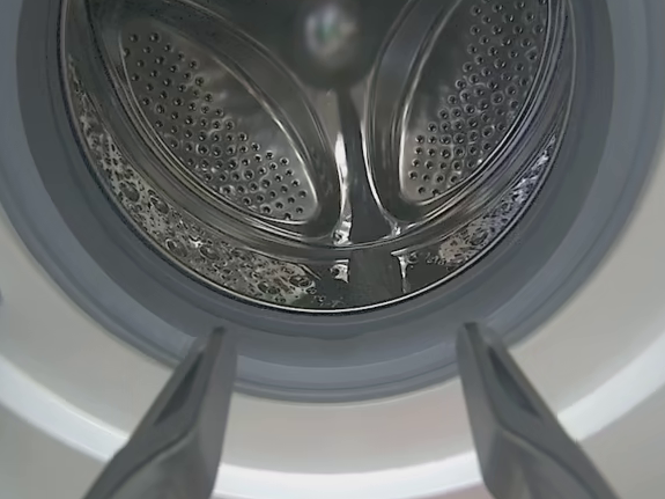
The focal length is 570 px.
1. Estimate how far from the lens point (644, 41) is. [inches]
9.5
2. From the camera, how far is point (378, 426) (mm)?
357
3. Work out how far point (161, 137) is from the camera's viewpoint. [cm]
64.1
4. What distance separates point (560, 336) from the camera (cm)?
32.1
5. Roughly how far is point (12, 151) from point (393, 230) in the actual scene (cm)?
46.0
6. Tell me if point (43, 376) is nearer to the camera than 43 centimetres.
yes
